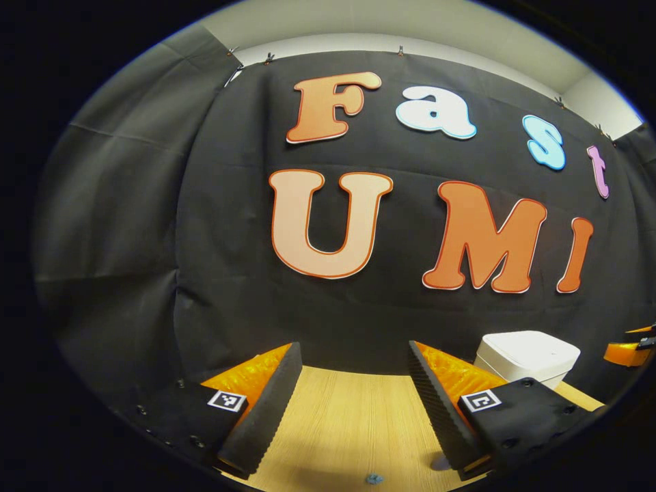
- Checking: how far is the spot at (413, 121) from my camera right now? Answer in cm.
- Roughly 49.0 cm.
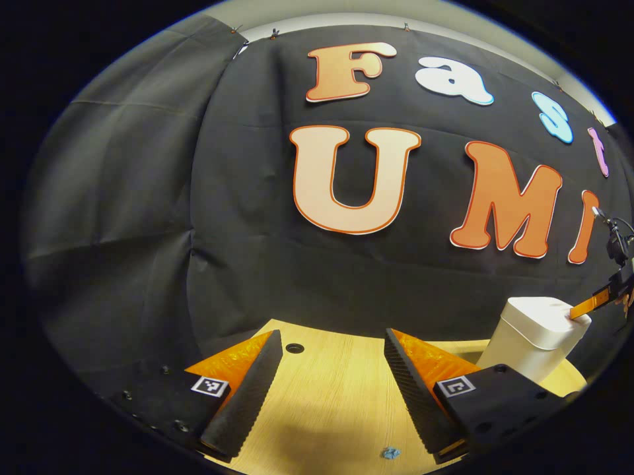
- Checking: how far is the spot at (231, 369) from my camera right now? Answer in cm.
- Roughly 8.5 cm.
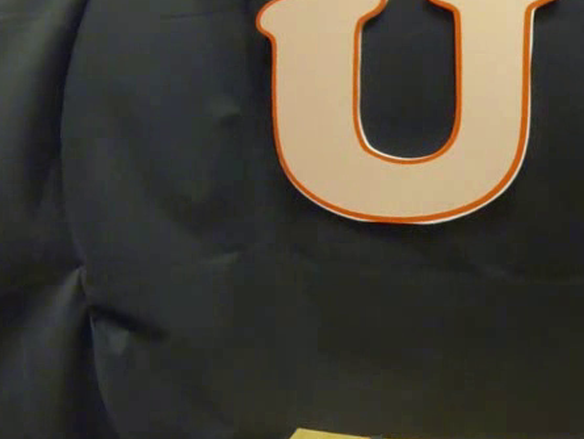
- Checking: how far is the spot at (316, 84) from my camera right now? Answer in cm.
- Roughly 44.1 cm.
